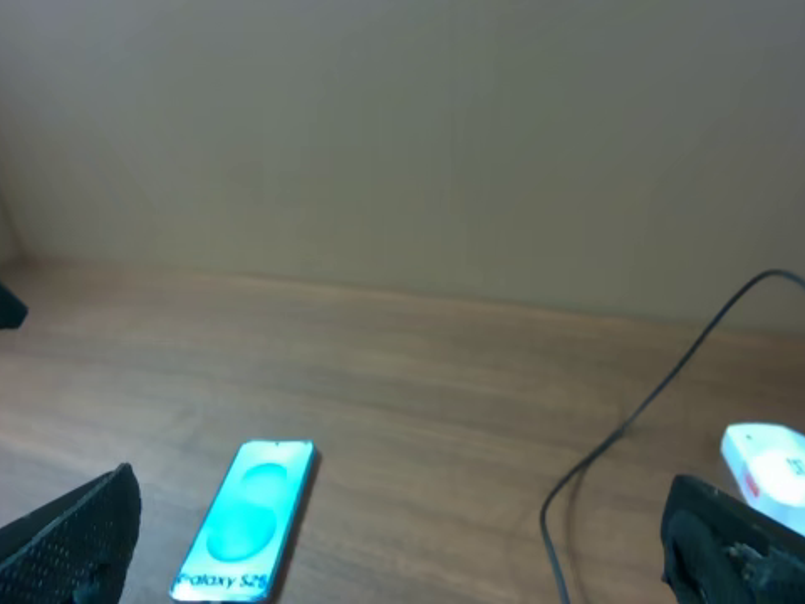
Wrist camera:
Vertical direction from the tool axis to the phone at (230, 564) in wrist view: down
the phone depth along approach from the fingertips: 18.7 centimetres
the phone sideways distance from gripper: 11.8 centimetres left
